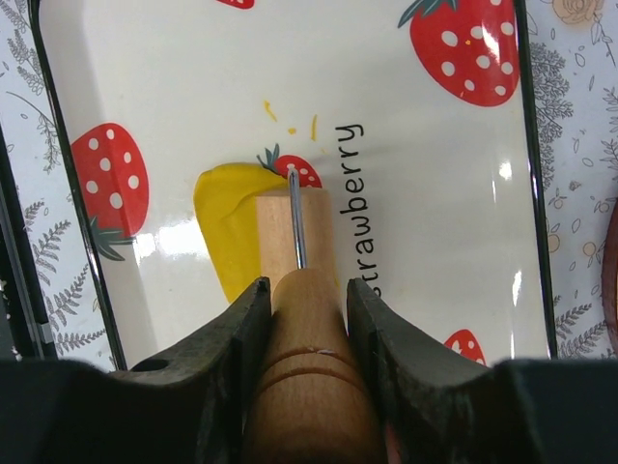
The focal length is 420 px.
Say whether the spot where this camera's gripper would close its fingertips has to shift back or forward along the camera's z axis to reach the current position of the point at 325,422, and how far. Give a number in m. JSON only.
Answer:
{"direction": "back", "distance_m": 0.060}

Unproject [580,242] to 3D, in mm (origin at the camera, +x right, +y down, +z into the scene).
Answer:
(170, 6, 257)

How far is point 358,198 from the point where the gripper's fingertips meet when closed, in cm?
11.6

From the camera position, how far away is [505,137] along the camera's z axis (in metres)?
0.241

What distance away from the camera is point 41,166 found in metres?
0.258

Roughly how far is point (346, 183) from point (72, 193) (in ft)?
0.526

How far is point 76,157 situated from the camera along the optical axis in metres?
0.247

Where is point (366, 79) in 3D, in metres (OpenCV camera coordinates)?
(0.034, -0.089, 0.244)

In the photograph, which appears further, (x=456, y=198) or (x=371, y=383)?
(x=456, y=198)

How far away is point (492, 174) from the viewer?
0.807ft

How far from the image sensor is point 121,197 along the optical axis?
255mm

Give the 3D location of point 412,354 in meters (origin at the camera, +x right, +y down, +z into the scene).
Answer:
(0.020, 0.024, 0.081)

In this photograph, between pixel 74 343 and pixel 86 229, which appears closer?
pixel 86 229

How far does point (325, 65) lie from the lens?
0.243 meters

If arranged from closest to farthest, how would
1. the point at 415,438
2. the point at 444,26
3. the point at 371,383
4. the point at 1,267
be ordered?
the point at 415,438
the point at 371,383
the point at 444,26
the point at 1,267

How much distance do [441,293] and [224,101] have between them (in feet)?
0.578

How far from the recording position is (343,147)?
249mm

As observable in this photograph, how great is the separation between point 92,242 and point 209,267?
7.0 centimetres

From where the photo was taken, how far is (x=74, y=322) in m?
0.270

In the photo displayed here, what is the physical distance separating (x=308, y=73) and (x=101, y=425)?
23.3 cm

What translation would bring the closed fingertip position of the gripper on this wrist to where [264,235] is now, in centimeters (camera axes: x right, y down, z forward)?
(-2.5, -1.8, 7.6)

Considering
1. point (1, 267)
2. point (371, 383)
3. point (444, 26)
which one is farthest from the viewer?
point (1, 267)

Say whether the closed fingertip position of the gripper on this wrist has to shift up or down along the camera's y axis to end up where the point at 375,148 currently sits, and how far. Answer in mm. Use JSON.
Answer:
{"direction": "up", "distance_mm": 70}

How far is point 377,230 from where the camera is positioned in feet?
0.839

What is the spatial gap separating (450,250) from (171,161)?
17.8 centimetres

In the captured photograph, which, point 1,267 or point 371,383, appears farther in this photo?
point 1,267

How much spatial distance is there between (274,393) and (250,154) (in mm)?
176
